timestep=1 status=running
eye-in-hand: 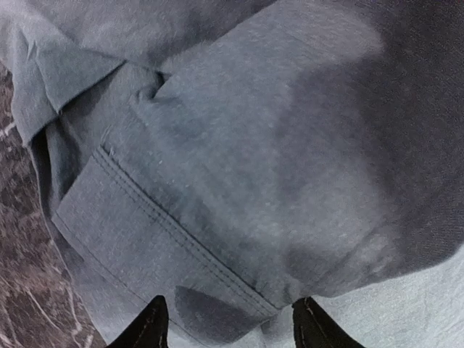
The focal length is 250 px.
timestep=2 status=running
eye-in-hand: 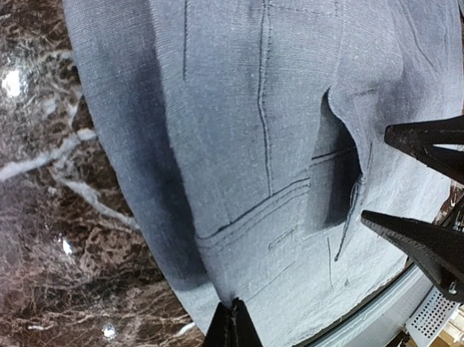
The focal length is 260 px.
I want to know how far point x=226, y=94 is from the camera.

Depth: 8.1 cm.

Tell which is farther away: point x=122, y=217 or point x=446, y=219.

Point x=446, y=219 is further.

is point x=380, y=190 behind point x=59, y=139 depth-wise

Yes

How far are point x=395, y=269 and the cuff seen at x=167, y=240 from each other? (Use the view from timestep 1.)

10.9 cm or so.

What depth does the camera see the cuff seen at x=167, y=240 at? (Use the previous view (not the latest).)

About 10.4 cm.

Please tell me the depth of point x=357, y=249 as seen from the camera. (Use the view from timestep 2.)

16.3 cm, roughly.

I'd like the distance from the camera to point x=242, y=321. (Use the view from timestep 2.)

That's 7.4 cm.

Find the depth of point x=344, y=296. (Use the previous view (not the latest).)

The depth is 10.6 cm.

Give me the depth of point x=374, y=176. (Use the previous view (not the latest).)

Approximately 9.2 cm.

